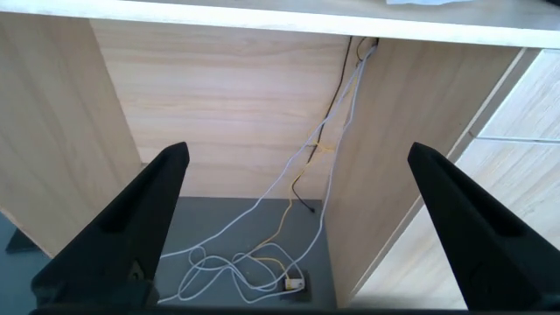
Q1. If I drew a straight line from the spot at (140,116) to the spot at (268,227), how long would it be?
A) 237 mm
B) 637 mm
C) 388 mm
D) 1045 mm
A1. B)

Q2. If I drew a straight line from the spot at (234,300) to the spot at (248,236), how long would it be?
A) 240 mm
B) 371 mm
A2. A)

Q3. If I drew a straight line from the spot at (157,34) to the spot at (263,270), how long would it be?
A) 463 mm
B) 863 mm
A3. B)

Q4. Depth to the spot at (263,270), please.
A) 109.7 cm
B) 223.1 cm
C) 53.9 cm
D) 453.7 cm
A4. A)

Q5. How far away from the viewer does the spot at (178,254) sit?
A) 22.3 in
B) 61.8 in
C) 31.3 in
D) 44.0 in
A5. D)

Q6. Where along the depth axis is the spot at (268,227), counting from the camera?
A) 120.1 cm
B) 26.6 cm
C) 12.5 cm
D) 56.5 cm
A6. A)

